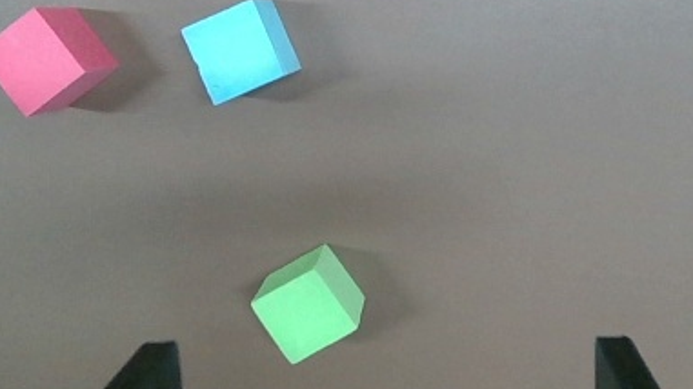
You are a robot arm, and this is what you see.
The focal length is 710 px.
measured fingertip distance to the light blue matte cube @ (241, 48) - 38.1 cm
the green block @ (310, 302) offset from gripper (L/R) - 8.2 cm to the left
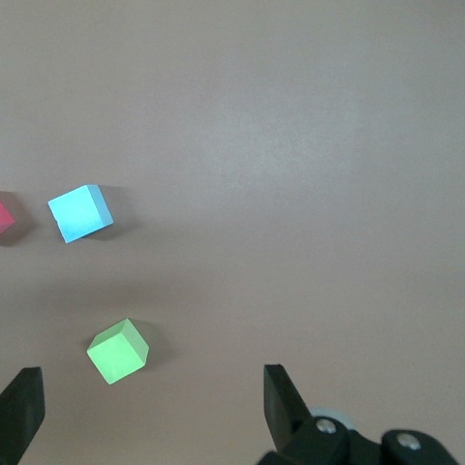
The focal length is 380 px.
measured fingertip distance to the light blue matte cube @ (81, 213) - 36.3 cm
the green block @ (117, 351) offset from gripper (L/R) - 7.2 cm to the left
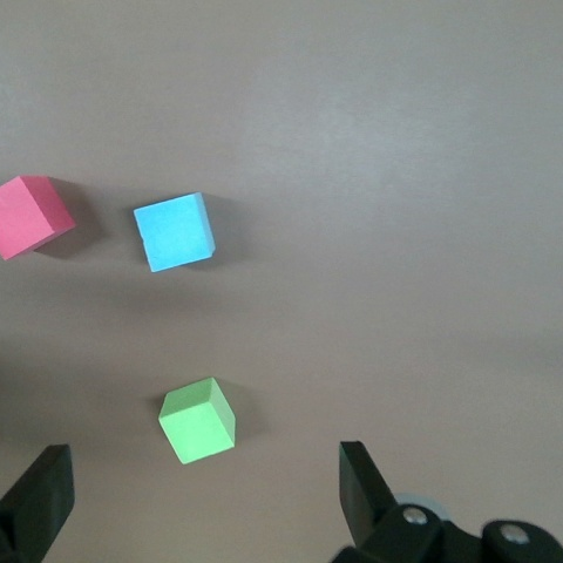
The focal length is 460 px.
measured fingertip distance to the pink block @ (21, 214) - 34.0 cm
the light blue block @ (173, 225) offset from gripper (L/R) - 4.6 cm to the left
